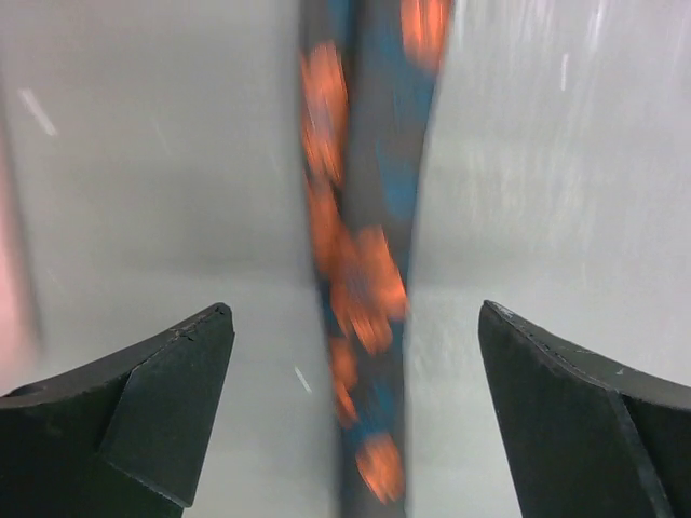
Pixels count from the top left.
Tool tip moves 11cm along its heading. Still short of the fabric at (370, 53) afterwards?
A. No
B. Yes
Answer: A.
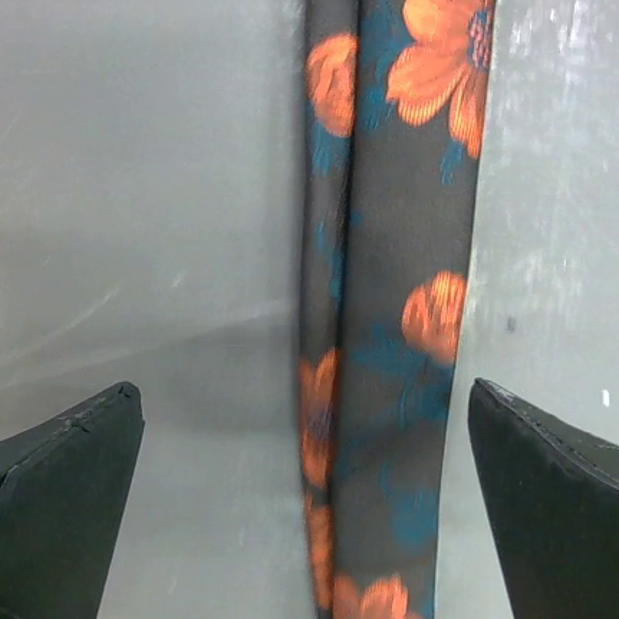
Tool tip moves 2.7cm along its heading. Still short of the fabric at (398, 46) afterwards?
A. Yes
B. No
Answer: A.
